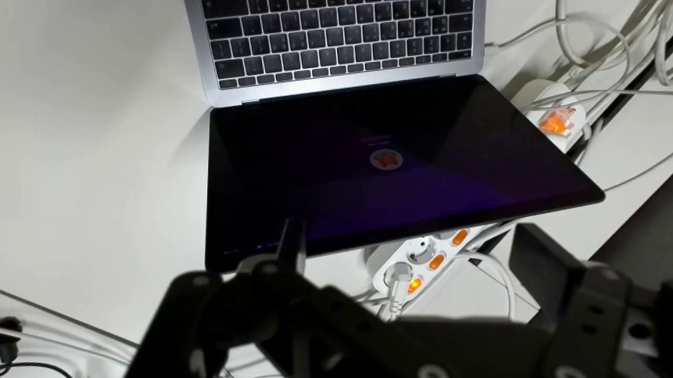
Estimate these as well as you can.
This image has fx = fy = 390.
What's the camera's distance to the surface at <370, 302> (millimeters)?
Approx. 530 mm
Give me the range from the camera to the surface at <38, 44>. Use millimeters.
Approx. 349 mm
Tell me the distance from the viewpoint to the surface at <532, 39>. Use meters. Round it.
Approx. 0.44 m
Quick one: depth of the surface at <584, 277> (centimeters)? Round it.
Approx. 11 cm
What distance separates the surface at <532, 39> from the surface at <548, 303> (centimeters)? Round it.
Approx. 40 cm
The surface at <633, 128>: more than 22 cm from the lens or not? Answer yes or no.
Yes
